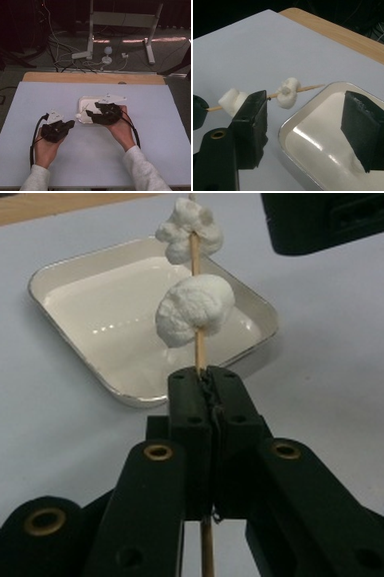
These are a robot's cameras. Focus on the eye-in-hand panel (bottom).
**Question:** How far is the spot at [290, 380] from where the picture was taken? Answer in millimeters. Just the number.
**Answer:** 258

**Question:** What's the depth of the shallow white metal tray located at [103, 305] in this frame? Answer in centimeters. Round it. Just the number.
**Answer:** 27

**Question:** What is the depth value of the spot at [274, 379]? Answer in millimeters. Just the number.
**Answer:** 256

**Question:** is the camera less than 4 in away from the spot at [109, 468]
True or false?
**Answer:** False.

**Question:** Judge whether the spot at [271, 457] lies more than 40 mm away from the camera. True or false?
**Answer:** True.

